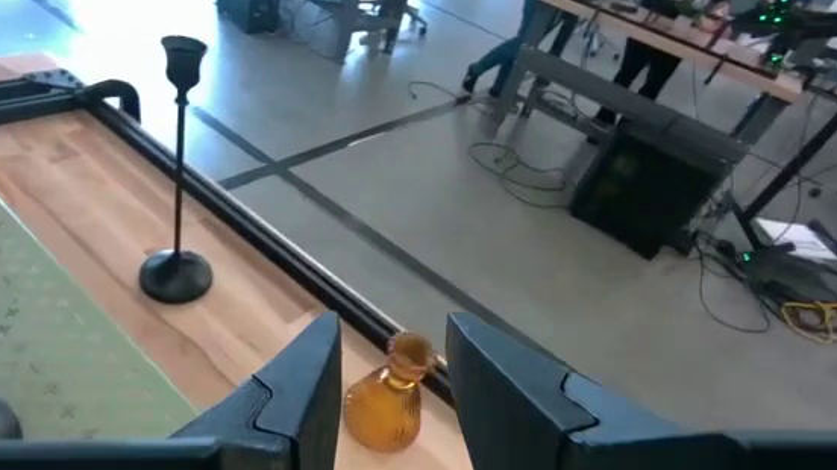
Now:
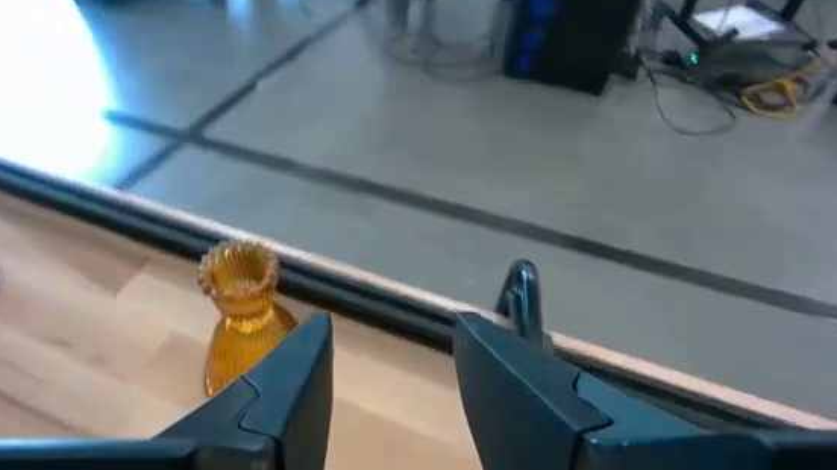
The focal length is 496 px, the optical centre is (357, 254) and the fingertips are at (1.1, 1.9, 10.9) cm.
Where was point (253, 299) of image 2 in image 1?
[411, 372]
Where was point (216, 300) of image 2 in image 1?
[390, 360]
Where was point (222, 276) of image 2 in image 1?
[399, 349]
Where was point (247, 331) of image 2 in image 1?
[398, 388]
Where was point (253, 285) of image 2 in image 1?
[415, 365]
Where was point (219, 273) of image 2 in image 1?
[399, 347]
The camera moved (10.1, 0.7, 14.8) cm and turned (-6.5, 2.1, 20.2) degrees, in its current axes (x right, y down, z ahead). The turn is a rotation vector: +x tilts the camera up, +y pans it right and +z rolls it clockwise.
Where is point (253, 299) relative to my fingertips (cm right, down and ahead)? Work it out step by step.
In image 1: (411, 372)
Lens distortion: small
Corrected for the turn = (411, 372) rotated by (6.5, -2.1, -20.2) degrees = (419, 293)
Parallax in x = 419 - 253 = 166 px
Pixels from centre = 419 - 357 = 62 px
Depth = (focal length * move right - pixels from centre * move ahead) / parallax = (496 * 10.1 - 62 * 14.8) / 166 = (5009.6 - 917.6) / 166 = 4092 / 166 = 24.7 cm
Right of the camera = (x - centre x) * depth / focal length = (253 - 357) * 24.7 / 496 = -5.2 cm
Down from the camera = (y - centre y) * depth / focal length = (299 - 254) * 24.7 / 496 = 2.2 cm
From the fingertips = (right, down, depth) - fingertips = (-5.2, 2.2, 24.7) - (1.1, 1.9, 10.9) = (-6.3, 0.3, 13.8) cm
Between the fingers? no
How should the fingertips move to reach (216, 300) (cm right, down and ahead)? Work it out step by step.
In image 1: (390, 360)
Lens distortion: small
Corrected for the turn = (390, 360) rotated by (6.5, -2.1, -20.2) degrees = (396, 289)
Parallax in x = 396 - 216 = 180 px
Pixels from centre = 396 - 357 = 39 px
Depth = (focal length * move right - pixels from centre * move ahead) / parallax = (496 * 10.1 - 39 * 14.8) / 180 = (5009.6 - 577.2) / 180 = 4432.4 / 180 = 24.6 cm
Right of the camera = (x - centre x) * depth / focal length = (216 - 357) * 24.6 / 496 = -7.0 cm
Down from the camera = (y - centre y) * depth / focal length = (300 - 254) * 24.6 / 496 = 2.3 cm
From the fingertips = (right, down, depth) - fingertips = (-7.0, 2.3, 24.6) - (1.1, 1.9, 10.9) = (-8.1, 0.4, 13.7) cm
Between the fingers? no
